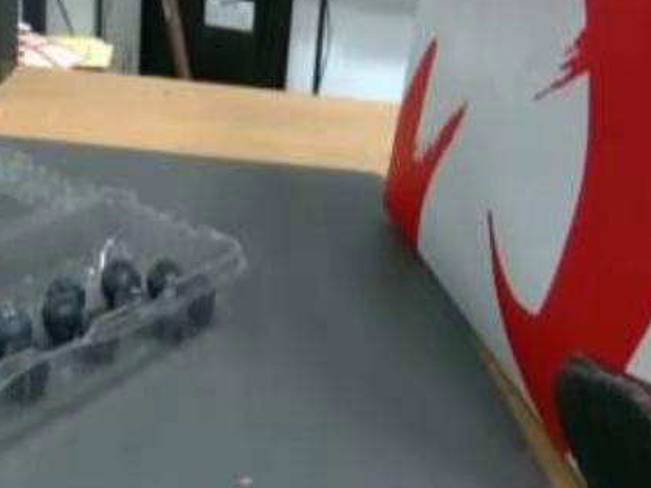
Prompt: How far back from the lens is point (x=22, y=274)? (Unit: cm) Round it.
Response: 39 cm

Prompt: How far is point (x=223, y=451) from where the picture was taken? (Unit: cm) Round it.
Response: 30 cm

Prompt: Point (x=65, y=333) is it farther from camera than point (x=236, y=319)? Reply YES or NO.
Response: NO

Prompt: Point (x=399, y=476) and point (x=217, y=259): which is further from the camera?
Response: point (x=217, y=259)

Prompt: Estimate the camera's range to point (x=405, y=394). (Unit: cm) Round it.
Response: 36 cm

